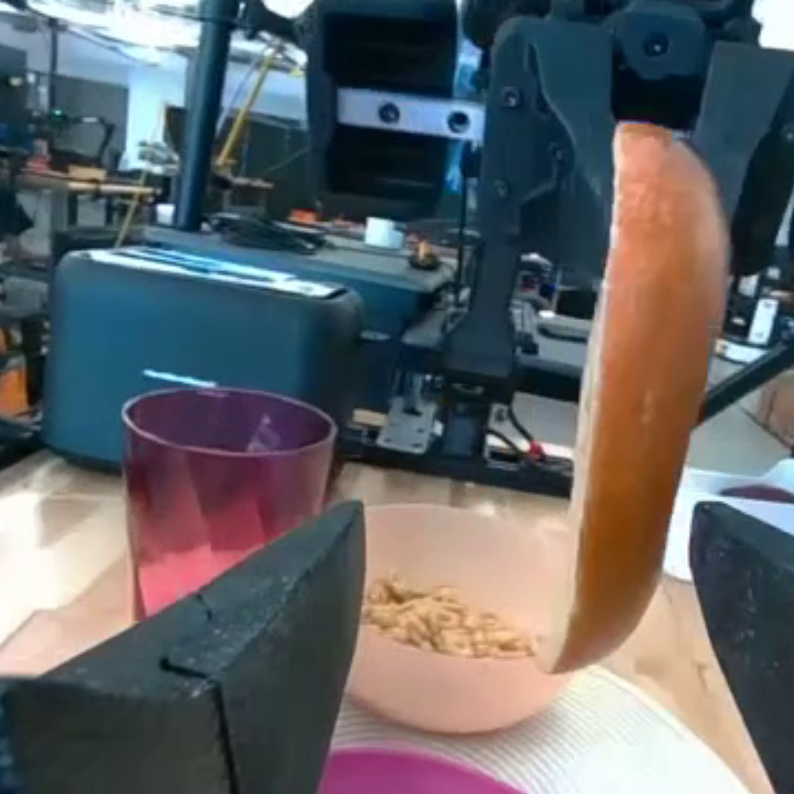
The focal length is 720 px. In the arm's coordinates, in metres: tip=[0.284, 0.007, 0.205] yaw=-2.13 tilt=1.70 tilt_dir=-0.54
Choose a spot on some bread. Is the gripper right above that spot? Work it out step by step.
Bread: pixel (650, 380)
Where the gripper would land: (532, 531)
Offset right in the image ≈ 0.011 m
Offset up in the image ≈ -0.003 m
Image right, in the arm's axes = (cos(yaw), sin(yaw)) = (cos(-2.13), sin(-2.13)) = (-0.531, -0.848)
Image up, in the arm's axes = (-sin(yaw), cos(yaw)) = (0.848, -0.531)
Move = offset right * image right + offset up * image up = 0.011 * (-0.531, -0.848) + (-0.003) * (0.848, -0.531) = (-0.008, -0.008) m
Target = tip + move = (0.284, 0.007) + (-0.008, -0.008) = (0.276, -0.001) m
Length of the move = sqrt((-0.008)^2 + (-0.008)^2) = 0.011 m
Lined up (within 0.02 m)? 0.011 < 0.02, so yes
